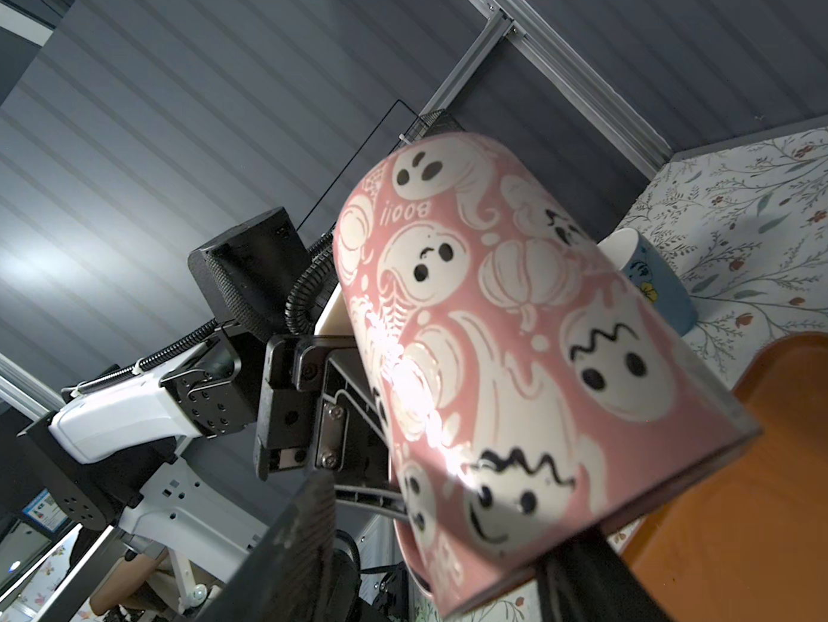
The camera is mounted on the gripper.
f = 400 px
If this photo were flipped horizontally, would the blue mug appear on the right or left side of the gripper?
left

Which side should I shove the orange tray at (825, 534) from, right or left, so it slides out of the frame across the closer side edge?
left

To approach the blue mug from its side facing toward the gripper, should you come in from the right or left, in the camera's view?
left

